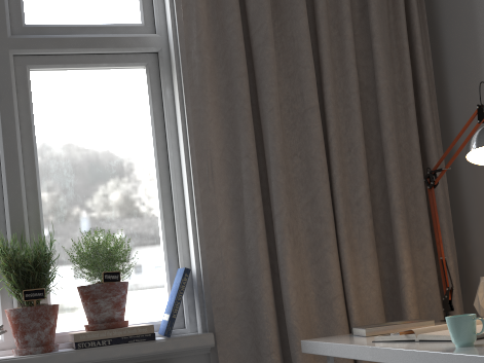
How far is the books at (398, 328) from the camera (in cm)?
261.9
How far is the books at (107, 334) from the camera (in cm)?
278.2
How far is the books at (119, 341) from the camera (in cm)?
278.8
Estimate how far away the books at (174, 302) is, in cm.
285.6
